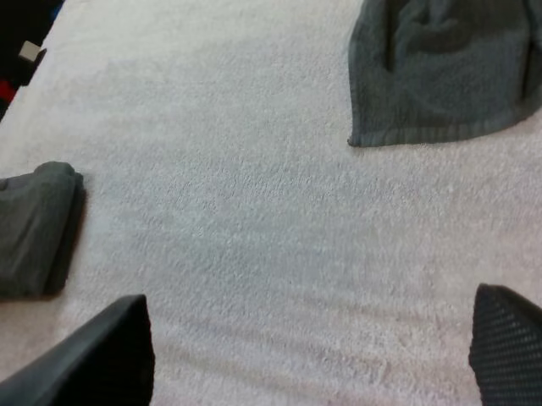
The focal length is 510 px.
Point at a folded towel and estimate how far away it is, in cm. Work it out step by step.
Pixel: (34, 229)
Edge pixels: (42, 164), (42, 295)
Apparent size = 295 - 164 = 131 px
Actual size ≈ 14.6 cm
Depth = focal length × actual size / apparent size = 510 × 14.6 / 131 = 56.8 cm
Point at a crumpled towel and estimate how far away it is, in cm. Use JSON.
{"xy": [445, 68], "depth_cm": 47.2}
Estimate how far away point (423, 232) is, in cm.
41.9
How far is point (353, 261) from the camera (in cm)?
43.3
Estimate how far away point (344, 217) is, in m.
0.456
